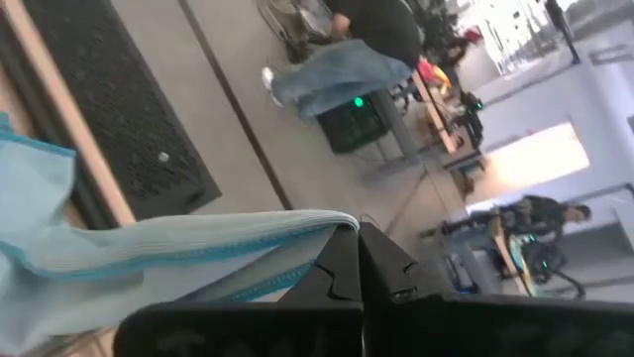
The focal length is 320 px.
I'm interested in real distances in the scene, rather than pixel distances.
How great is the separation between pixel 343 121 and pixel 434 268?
1810mm

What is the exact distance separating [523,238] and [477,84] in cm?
166.3

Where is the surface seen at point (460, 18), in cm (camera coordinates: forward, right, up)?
(343.5, 152.6, 174.9)

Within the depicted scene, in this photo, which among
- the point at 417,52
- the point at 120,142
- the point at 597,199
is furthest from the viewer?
the point at 597,199

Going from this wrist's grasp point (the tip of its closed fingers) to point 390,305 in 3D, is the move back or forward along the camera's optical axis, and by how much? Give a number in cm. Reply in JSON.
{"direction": "back", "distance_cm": 4.6}

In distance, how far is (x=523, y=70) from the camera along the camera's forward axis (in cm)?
321.7

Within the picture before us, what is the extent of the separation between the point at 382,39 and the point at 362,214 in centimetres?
137.7

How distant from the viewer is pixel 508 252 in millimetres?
2565

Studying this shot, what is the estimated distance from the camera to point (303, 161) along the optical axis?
7.511 feet

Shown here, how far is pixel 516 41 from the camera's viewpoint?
325.0cm

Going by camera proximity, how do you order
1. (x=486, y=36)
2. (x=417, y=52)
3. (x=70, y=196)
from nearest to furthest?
(x=70, y=196) < (x=417, y=52) < (x=486, y=36)

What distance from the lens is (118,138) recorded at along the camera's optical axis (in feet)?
2.12

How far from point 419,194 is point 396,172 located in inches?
49.12

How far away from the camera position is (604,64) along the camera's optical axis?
13.110ft

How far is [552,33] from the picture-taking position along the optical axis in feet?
9.18

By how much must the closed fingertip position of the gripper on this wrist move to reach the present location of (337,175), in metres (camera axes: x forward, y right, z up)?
(2.502, 0.141, 0.065)

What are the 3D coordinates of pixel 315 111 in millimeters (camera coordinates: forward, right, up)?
(2492, -24, 535)

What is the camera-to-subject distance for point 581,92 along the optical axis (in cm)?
412.8

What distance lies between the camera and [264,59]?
243.7 centimetres

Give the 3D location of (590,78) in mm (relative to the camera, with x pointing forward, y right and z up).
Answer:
(4077, 3491, 1306)

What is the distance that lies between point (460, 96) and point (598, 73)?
103.59 inches

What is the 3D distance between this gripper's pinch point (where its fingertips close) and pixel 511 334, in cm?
7.4

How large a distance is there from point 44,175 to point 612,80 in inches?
217.99

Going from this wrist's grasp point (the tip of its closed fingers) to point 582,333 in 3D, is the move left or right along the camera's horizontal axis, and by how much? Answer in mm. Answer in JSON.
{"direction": "right", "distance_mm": 19}

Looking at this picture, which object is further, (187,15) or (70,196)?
(187,15)

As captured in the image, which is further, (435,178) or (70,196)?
(435,178)

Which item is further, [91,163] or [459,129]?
[459,129]
